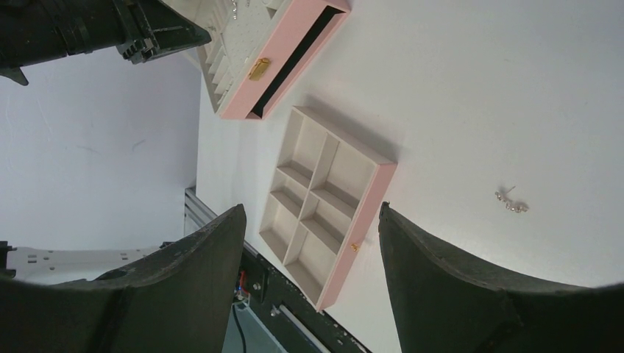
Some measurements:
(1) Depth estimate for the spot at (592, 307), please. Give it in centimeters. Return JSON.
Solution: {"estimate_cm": 4.0}
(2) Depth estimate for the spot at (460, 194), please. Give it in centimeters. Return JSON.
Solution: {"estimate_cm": 28.6}
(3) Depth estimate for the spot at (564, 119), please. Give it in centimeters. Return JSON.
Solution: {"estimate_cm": 22.5}
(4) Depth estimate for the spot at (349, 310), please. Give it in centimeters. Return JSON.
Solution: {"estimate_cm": 40.7}
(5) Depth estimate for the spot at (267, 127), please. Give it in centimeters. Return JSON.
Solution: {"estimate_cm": 51.9}
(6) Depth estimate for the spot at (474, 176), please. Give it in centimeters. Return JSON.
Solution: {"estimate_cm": 27.5}
